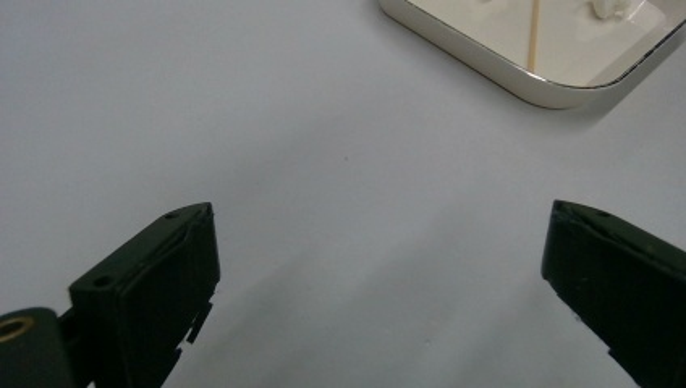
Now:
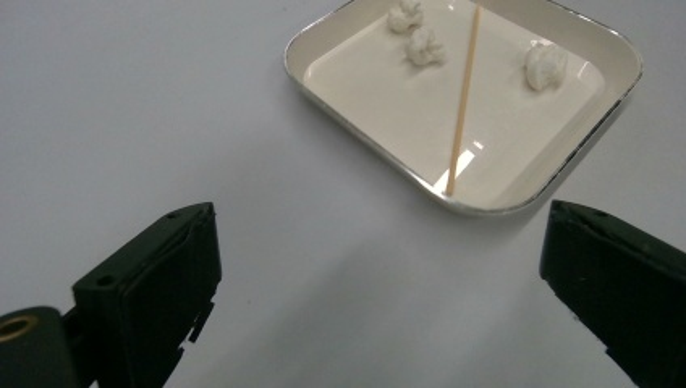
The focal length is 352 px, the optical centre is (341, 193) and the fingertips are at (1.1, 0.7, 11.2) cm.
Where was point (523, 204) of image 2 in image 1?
[606, 85]
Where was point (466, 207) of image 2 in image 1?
[552, 82]
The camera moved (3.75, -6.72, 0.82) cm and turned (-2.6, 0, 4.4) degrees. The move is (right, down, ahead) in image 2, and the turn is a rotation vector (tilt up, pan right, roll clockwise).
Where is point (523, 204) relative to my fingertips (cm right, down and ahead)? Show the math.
Match in image 1: (606, 85)
Lens distortion: small
Without the rotation = (606, 85) rotated by (2.6, 0, -4.4) degrees = (601, 47)
Parallax in y = 47 − 204 = -157 px
Pixels from centre = 47 − 193 = -146 px
Depth = (focal length × move down − pixels from centre × move ahead) / parallax = (352 × (-6.72) − (-146) × 0.82) / (-157) = (-2365.44 − (-119.72)) / (-157) = -2245.72 / (-157) = 14.3 cm
Right of the camera = (x − centre x) × depth / focal length = (523 − 341) × 14.3 / 352 = 7.4 cm
Down from the camera = (y − centre y) × depth / focal length = (204 − 193) × 14.3 / 352 = 0.4 cm
From the fingertips = (right, down, depth) − fingertips = (7.4, 0.4, 14.3) − (1.1, 0.7, 11.2) = (6.3, -0.3, 3.1) cm
Between the fingers? no
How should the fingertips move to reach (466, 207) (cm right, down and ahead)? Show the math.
Match in image 1: (552, 82)
Lens distortion: small
Without the rotation = (552, 82) rotated by (2.6, 0, -4.4) degrees = (546, 48)
Parallax in y = 48 − 207 = -159 px
Pixels from centre = 48 − 193 = -145 px
Depth = (focal length × move down − pixels from centre × move ahead) / parallax = (352 × (-6.72) − (-145) × 0.82) / (-159) = (-2365.44 − (-118.9)) / (-159) = -2246.54 / (-159) = 14.1 cm
Right of the camera = (x − centre x) × depth / focal length = (466 − 341) × 14.1 / 352 = 5.0 cm
Down from the camera = (y − centre y) × depth / focal length = (207 − 193) × 14.1 / 352 = 0.6 cm
From the fingertips = (right, down, depth) − fingertips = (5.0, 0.6, 14.1) − (1.1, 0.7, 11.2) = (3.9, -0.1, 2.9) cm
Between the fingers? no
